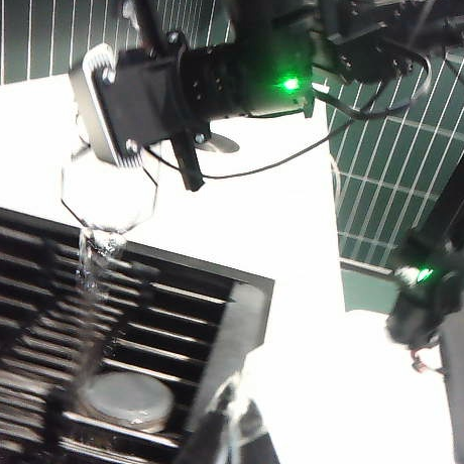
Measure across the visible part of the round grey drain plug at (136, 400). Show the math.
Physical size ≈ 8.1 cm
Opposite edges: (83, 386), (171, 410)
Size in the image = √((171 - 83)² + (410 - 386)²) = 91 px
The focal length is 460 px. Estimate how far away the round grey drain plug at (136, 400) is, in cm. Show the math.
Distance = focal length × physical size / size in the image = 460 × 8.1 / 91 = 40.9 cm
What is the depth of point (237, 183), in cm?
82.9
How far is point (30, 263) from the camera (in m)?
0.51
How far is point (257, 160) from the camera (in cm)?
97.0
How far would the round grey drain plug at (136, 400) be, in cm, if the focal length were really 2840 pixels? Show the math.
Distance = focal length × physical size / size in the image = 2840 × 8.1 / 91 = 252.8 cm
